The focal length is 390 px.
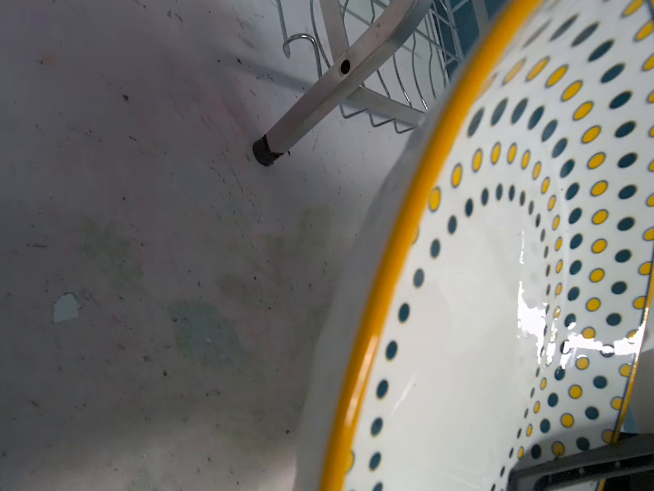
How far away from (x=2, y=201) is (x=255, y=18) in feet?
0.679

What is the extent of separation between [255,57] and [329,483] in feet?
0.901

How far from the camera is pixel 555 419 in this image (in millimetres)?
181

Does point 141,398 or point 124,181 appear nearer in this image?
point 141,398

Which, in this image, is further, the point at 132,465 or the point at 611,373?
the point at 611,373

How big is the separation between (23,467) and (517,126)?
200mm

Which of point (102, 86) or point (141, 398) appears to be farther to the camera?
point (102, 86)

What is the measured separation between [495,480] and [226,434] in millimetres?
131

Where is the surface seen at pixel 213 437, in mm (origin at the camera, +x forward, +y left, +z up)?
(181, 57, -89)

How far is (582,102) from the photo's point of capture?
0.136m

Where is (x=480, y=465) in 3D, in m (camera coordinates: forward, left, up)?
(0.154, -0.065, -0.088)

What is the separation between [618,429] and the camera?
17.2cm

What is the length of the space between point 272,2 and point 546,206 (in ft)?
0.821

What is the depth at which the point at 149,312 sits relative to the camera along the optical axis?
0.584ft

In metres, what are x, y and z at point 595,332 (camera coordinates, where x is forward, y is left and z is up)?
(0.177, -0.125, -0.039)

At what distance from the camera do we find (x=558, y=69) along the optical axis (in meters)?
0.121

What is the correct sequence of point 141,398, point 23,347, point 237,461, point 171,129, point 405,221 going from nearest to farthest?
1. point 405,221
2. point 23,347
3. point 141,398
4. point 237,461
5. point 171,129

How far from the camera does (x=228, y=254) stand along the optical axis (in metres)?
0.219

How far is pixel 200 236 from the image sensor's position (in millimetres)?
209

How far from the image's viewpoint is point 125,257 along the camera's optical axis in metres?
0.178

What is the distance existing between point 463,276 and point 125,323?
14.3 cm

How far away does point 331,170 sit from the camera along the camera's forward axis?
1.027ft

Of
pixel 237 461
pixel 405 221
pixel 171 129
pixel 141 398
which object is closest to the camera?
pixel 405 221
